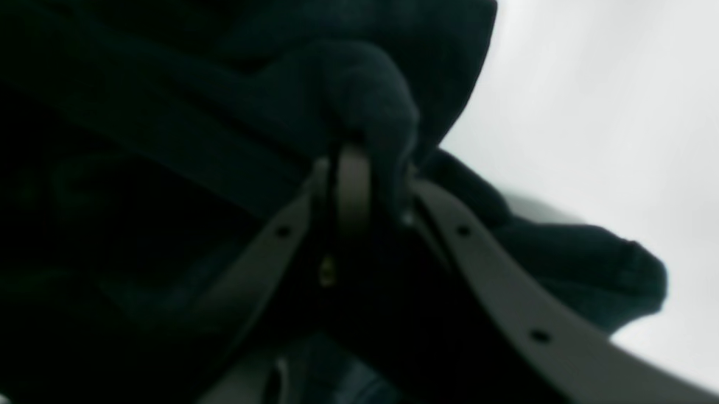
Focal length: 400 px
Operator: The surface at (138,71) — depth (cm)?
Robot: 15.1
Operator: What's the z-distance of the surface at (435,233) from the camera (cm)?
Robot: 8.5
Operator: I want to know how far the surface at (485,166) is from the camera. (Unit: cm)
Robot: 19.3
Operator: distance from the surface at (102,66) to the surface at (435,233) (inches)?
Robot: 5.6
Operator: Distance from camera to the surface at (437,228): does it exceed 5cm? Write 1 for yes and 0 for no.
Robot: 1
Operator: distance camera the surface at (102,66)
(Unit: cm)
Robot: 15.1
